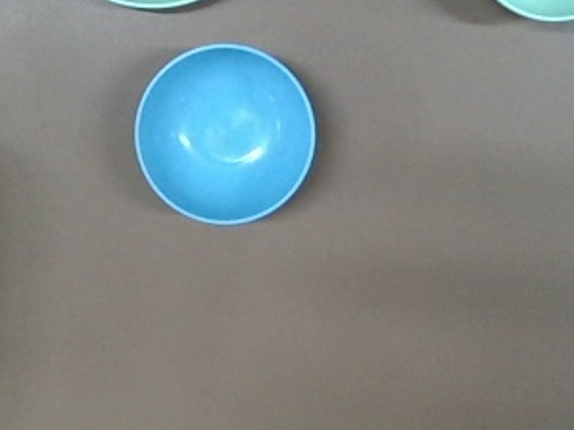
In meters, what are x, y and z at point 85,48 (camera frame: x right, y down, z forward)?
(-0.163, -0.134, 0.591)

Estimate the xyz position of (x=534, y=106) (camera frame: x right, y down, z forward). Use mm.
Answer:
(198, -87, 603)

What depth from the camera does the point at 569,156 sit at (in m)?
0.61

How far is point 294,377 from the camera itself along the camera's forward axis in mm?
653

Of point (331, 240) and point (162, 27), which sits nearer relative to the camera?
point (162, 27)

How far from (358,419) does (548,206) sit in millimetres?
245

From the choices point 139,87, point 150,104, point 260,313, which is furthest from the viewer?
point 260,313

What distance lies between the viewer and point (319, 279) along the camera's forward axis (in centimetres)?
63.5

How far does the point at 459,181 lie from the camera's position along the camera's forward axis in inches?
24.27

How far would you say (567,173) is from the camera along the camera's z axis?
61.5 cm

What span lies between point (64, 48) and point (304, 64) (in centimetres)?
19.4

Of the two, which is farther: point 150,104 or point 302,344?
point 302,344

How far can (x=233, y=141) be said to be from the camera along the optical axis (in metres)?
0.60

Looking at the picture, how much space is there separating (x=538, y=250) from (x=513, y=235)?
0.03 m

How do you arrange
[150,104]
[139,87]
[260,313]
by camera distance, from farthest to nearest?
[260,313] → [139,87] → [150,104]

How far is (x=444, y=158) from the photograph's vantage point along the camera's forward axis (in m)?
0.61

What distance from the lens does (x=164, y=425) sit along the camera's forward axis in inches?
26.10

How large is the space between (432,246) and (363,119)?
121 mm

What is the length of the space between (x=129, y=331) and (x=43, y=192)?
0.14 m

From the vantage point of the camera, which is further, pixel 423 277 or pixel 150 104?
pixel 423 277

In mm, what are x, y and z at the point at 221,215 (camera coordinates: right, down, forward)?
(-51, 0, 578)

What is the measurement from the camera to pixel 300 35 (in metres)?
0.59

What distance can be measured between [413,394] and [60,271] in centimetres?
32.4
